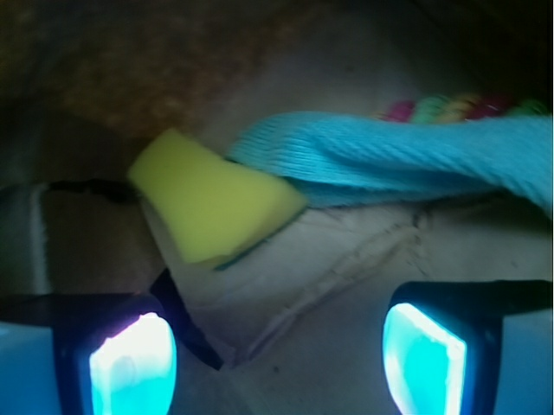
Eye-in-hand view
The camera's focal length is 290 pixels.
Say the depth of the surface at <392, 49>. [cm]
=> The surface at <392, 49> appears at a camera distance of 11 cm.
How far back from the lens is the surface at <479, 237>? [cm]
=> The distance between the lens and the surface at <479, 237> is 11 cm.
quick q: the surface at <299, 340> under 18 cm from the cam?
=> Yes.
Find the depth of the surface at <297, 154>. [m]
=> The estimated depth of the surface at <297, 154> from the camera is 0.09 m.
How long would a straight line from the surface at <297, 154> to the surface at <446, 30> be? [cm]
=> The 3D distance between the surface at <297, 154> and the surface at <446, 30> comes to 8 cm.
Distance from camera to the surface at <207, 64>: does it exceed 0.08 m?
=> Yes.
